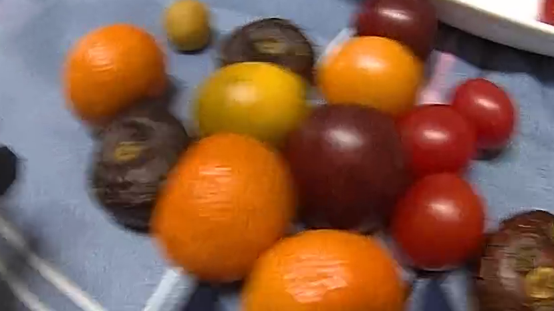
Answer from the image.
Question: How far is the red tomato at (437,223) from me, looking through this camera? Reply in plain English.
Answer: The camera is separated from the red tomato at (437,223) by 11.6 cm.

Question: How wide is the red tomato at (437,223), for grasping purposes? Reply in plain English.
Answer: The span of the red tomato at (437,223) from edge to edge is 2.8 cm.

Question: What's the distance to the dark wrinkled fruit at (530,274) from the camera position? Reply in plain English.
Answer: The depth of the dark wrinkled fruit at (530,274) is 10.7 cm.

